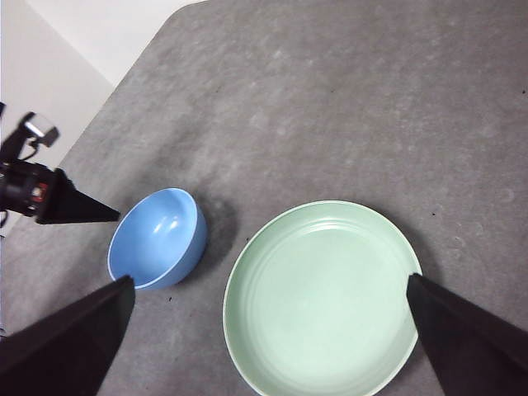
forward gap from the fingertips along the gripper's axis to the bowl at (157, 238) (centimeters): 35.4
the bowl at (157, 238) lateral side vs the fingertips: left
